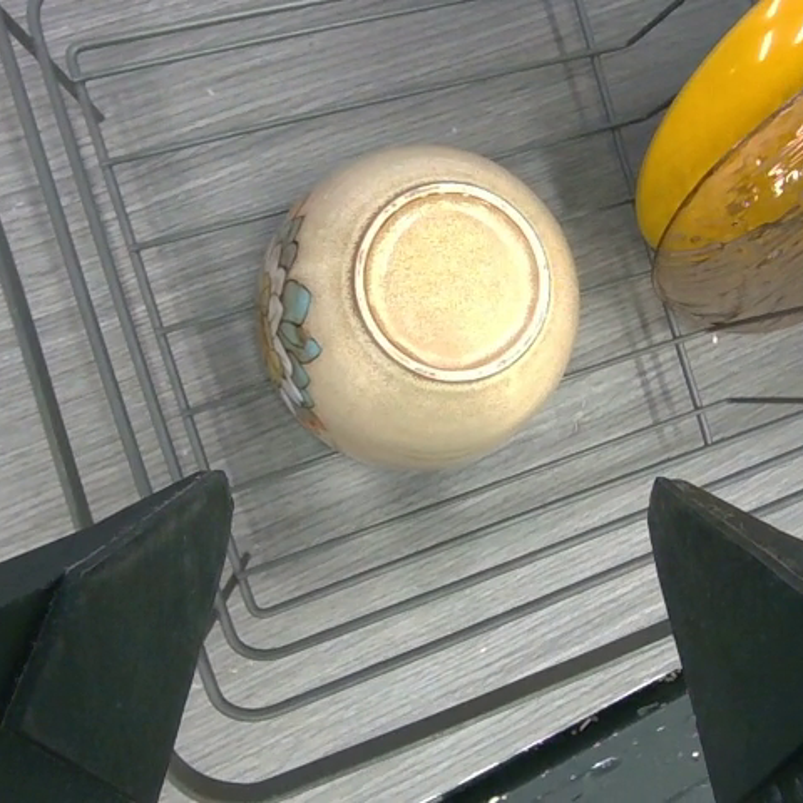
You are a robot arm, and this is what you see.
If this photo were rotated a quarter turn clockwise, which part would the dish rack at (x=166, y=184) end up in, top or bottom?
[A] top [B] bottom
A

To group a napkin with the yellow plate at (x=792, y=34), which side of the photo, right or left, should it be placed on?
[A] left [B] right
B

